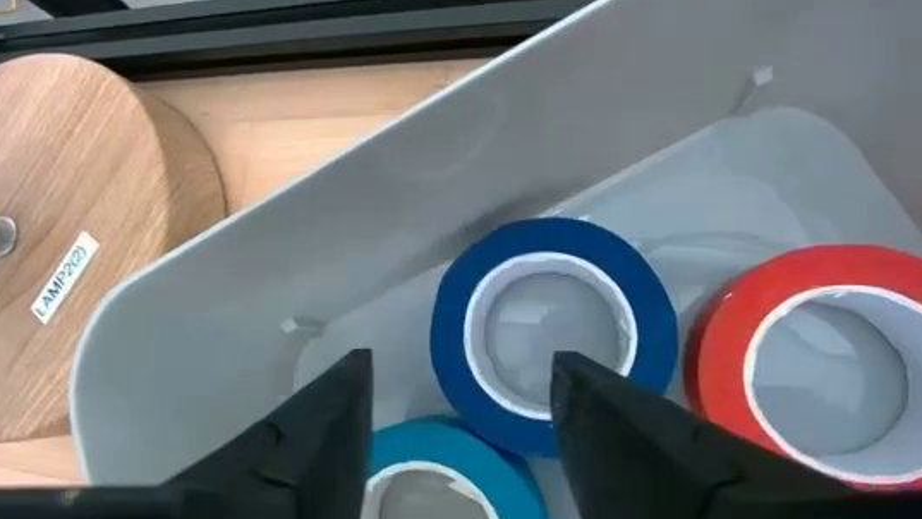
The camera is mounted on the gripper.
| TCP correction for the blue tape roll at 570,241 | 3 cm right and 2 cm up |
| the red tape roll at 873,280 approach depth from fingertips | 1 cm |
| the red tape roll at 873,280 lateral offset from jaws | 9 cm right |
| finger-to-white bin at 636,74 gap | 7 cm |
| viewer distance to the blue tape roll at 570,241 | 14 cm |
